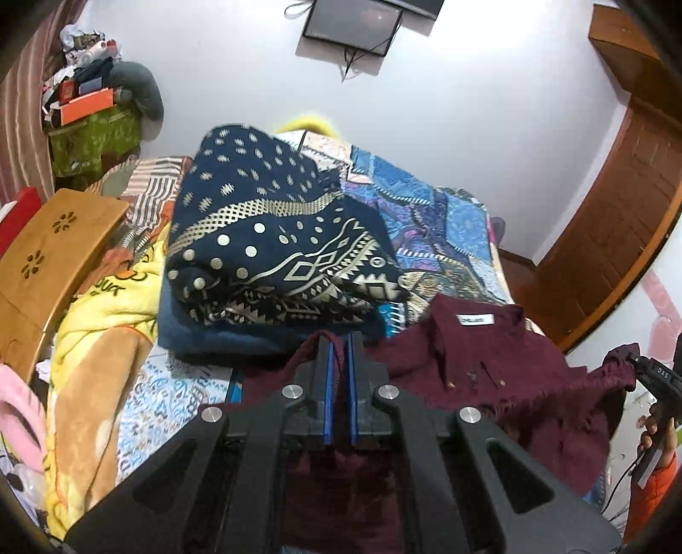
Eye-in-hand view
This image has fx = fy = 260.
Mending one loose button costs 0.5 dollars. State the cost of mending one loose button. Mending one loose button costs 0.5 dollars.
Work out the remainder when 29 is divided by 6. The remainder is 5
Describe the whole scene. A gripper reaches over a maroon shirt spread out in a cluttered room, with a stack of folded dark blue patterned fabric just behind it. Patterned cloths and a yellow blanket lie around them, and a second gripper held by a person is at the right edge. A pale wall and a brown wooden door are in the background.
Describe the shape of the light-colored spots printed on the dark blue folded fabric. Mostly small and round
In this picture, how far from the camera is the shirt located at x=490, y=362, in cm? 30.6 cm
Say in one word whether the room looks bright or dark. Bright
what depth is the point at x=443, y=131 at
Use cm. 122.5 cm
